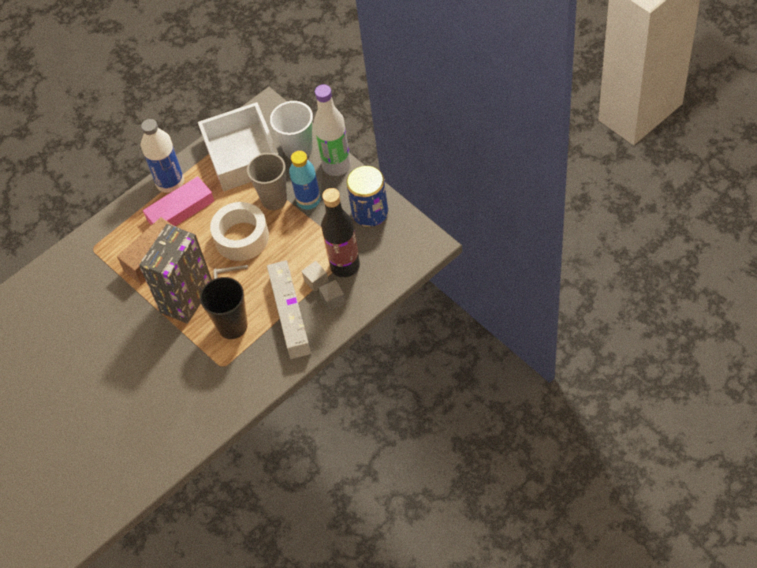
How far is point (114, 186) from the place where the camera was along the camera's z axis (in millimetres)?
3894

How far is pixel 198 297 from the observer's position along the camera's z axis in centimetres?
251.8

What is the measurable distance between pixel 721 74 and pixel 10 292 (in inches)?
90.45

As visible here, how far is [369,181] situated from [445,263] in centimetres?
22.1

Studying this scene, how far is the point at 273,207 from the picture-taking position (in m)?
2.634

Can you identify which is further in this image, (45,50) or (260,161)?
(45,50)

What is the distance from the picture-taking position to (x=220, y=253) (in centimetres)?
259.6

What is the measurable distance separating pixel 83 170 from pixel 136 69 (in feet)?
1.356

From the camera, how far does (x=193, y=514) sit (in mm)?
3309

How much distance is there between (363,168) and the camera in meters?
2.544

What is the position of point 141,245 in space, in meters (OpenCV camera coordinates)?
(-0.464, -0.075, 2.557)

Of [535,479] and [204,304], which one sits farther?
[535,479]

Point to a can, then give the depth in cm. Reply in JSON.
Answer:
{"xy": [367, 196], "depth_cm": 251.2}

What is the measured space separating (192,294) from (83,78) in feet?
6.142

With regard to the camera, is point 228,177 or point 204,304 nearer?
point 204,304

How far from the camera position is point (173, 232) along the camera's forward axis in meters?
2.421

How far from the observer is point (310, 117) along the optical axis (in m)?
2.653

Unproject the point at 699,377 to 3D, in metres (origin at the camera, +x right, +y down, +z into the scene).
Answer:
(0.835, 0.243, 3.391)

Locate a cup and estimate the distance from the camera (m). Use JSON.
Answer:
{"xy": [269, 180], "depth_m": 2.644}
